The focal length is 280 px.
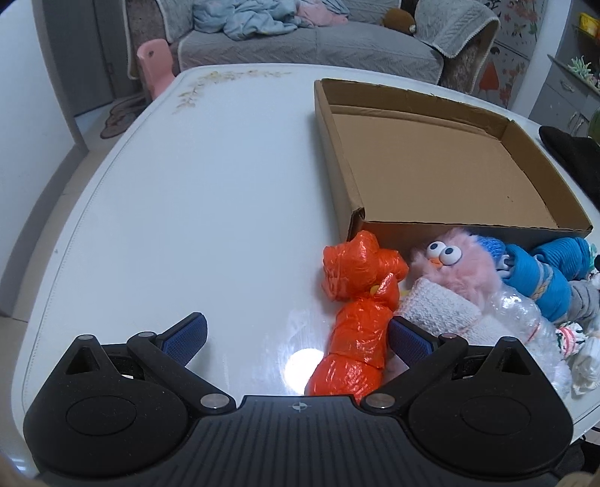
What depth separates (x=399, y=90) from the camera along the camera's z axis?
1.019 ft

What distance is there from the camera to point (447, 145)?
1.027 ft

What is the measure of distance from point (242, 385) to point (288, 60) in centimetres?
118.9

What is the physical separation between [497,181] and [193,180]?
35.8 centimetres

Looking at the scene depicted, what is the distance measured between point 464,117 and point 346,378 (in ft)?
1.333

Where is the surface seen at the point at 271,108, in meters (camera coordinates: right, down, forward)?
(-0.038, -0.194, 0.341)

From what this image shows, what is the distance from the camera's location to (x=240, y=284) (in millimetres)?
196

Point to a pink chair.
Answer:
[153,64]

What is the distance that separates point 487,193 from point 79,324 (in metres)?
0.423

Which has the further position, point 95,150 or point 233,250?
point 95,150

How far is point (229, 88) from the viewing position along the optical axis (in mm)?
382

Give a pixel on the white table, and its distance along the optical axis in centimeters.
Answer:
(187, 206), 23.5 centimeters

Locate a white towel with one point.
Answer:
(435, 306)

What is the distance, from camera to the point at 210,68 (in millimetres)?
444

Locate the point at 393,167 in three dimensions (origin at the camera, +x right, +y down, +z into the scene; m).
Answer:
(0.098, -0.089, 0.272)

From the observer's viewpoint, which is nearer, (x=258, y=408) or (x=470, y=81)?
(x=258, y=408)

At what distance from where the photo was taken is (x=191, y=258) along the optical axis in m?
0.206

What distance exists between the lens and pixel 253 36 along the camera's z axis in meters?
0.885

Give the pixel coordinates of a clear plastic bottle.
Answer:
(525, 318)

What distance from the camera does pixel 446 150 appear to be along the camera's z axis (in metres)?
0.305

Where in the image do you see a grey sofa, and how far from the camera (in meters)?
[300, 48], 0.917 meters

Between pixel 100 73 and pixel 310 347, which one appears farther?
pixel 100 73
